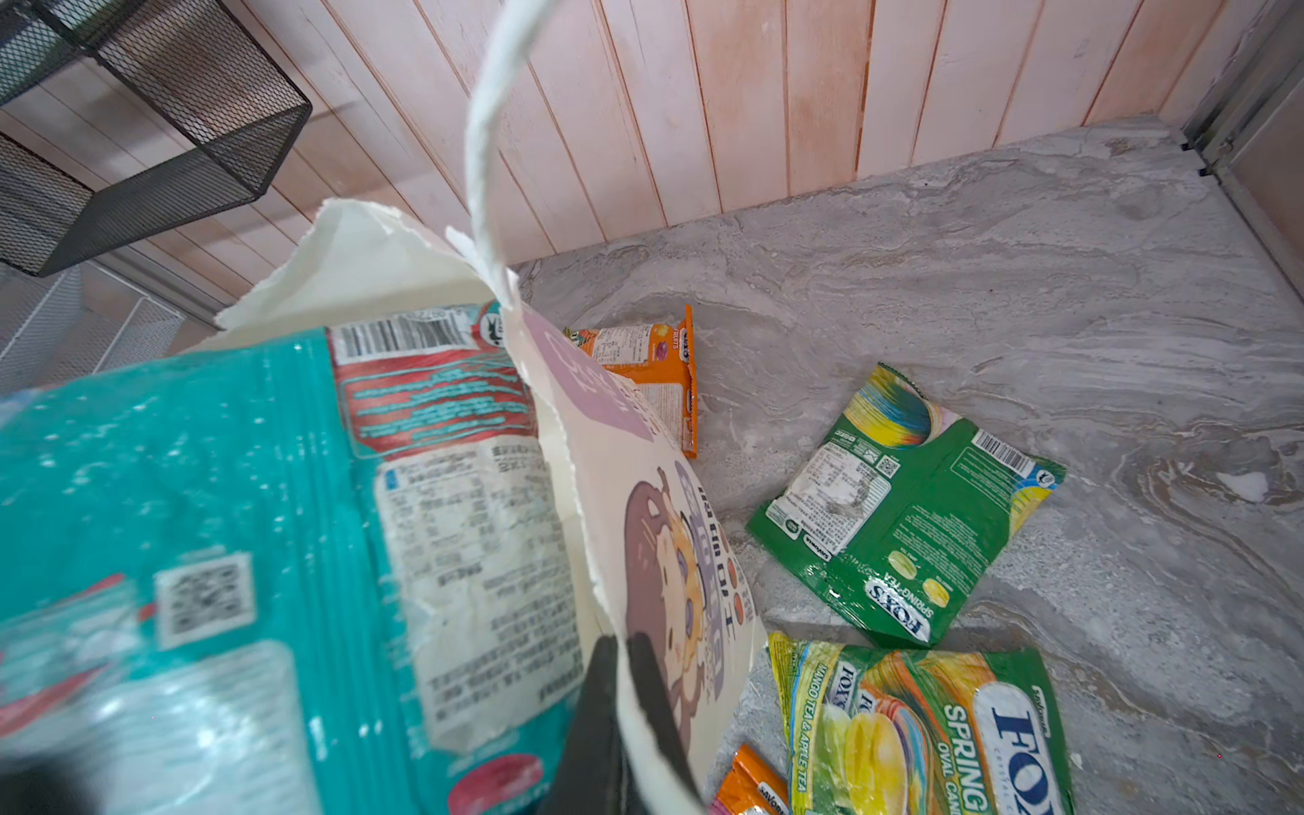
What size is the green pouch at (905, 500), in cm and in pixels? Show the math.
Actual size ≈ 15.9 cm
Opposite edges: (827, 602), (968, 420)
Size in the image = sqrt((968 - 827)^2 + (602 - 420)^2) = 230 px
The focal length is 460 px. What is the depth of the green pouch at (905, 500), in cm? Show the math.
Distance from the camera = focal length * actual size / size in the image = 460 * 15.9 / 230 = 31.8 cm
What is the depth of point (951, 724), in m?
0.264
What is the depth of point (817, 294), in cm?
44.3
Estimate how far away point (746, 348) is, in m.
0.446
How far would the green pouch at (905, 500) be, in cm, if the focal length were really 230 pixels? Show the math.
Distance from the camera = focal length * actual size / size in the image = 230 * 15.9 / 230 = 15.9 cm
